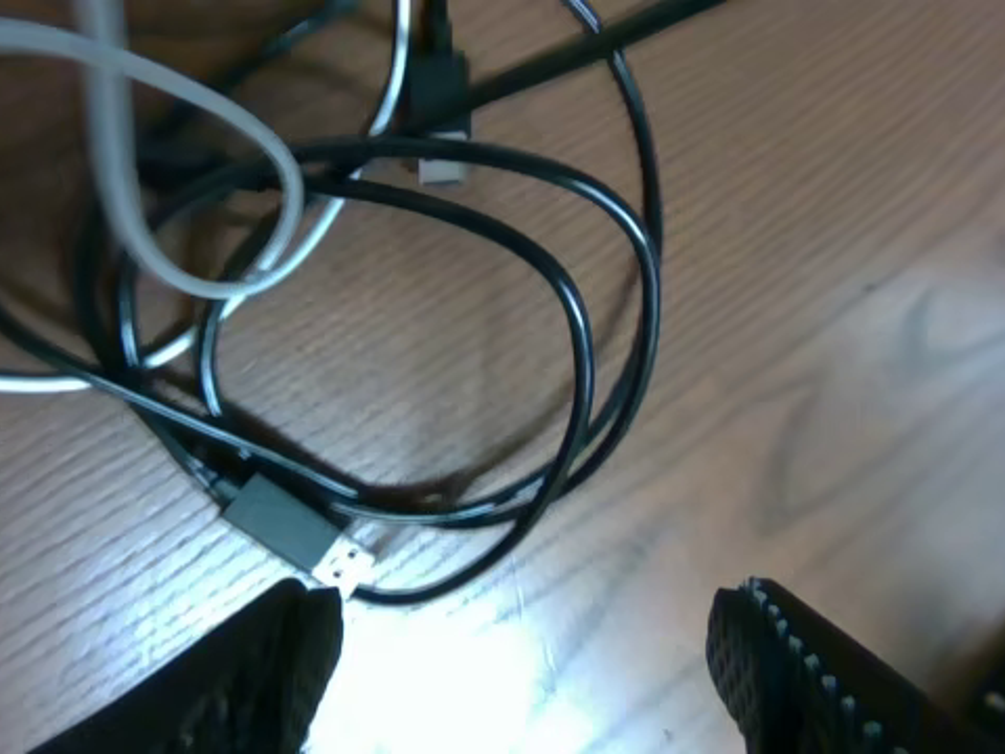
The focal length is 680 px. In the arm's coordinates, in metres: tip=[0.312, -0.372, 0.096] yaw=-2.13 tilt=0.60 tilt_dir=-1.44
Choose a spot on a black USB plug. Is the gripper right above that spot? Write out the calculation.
Black USB plug: at (271, 516)
Spot straight below the gripper: (352, 468)
Offset right in the picture ≈ -0.023 m
Offset up in the picture ≈ -0.007 m
Picture right, in the arm's axes = (cos(yaw), sin(yaw)) = (cos(-2.13), sin(-2.13)) = (-0.531, -0.848)
Picture up, in the arm's axes = (-sin(yaw), cos(yaw)) = (0.848, -0.531)
Move = offset right * picture right + offset up * picture up = -0.023 * (-0.531, -0.848) + (-0.007) * (0.848, -0.531) = (0.006, 0.023) m
Target = tip + move = (0.312, -0.372) + (0.006, 0.023) = (0.318, -0.349) m
Distance to move = sqrt(0.006^2 + 0.023^2) = 0.024 m
Lined up (within 0.02 m)? 0.024 >= 0.02, so no
